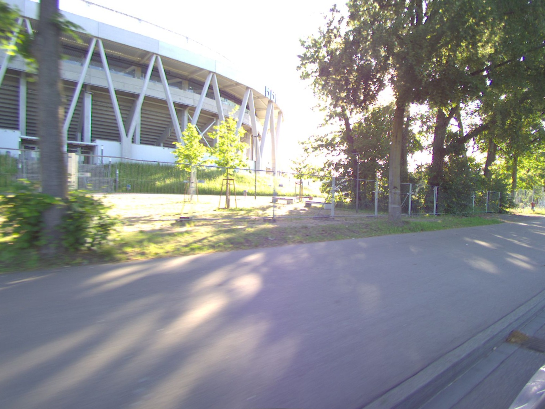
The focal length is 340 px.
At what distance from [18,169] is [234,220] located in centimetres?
3048

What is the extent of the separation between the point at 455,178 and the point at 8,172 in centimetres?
4112

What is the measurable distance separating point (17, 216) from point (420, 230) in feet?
40.1

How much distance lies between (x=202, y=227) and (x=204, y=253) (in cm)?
291

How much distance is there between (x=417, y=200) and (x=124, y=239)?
21314 mm

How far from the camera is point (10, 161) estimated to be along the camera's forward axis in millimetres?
37611

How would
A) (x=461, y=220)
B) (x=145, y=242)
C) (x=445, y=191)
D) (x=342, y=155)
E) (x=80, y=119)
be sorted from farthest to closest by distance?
(x=80, y=119) > (x=342, y=155) > (x=445, y=191) > (x=461, y=220) > (x=145, y=242)

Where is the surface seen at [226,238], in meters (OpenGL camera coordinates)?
(-1.11, -0.80, -8.19)

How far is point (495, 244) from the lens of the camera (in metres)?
10.1

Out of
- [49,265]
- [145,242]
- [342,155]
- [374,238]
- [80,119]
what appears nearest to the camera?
[49,265]

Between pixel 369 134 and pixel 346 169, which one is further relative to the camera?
pixel 369 134

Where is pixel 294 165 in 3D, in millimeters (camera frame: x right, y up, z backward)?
(2090, 3602, -32147)

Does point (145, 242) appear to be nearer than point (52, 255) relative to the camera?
No

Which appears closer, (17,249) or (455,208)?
(17,249)

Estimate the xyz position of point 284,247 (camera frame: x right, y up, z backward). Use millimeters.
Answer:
(284, -961, -7877)

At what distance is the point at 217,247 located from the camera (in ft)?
24.6

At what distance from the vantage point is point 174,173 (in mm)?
48008

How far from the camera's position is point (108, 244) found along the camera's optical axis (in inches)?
251

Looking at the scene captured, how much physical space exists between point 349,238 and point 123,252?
6.10 m

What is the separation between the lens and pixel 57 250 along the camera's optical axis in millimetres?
5674

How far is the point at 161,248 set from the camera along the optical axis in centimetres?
685

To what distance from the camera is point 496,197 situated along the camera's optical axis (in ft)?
99.3

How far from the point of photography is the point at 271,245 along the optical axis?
8145 millimetres
